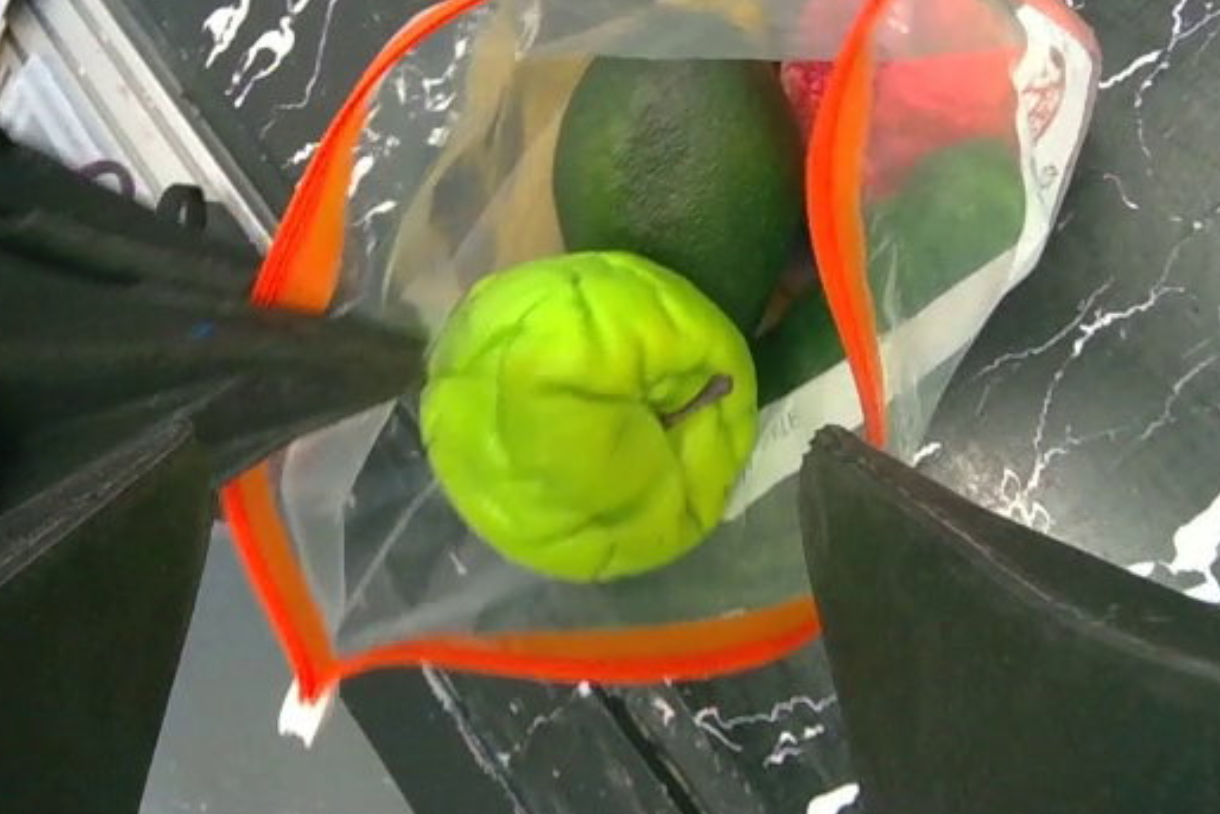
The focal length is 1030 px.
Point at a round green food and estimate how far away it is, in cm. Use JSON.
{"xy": [587, 407], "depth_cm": 19.0}
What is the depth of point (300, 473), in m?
0.208
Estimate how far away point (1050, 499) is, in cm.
31.5
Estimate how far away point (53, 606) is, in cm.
9.7
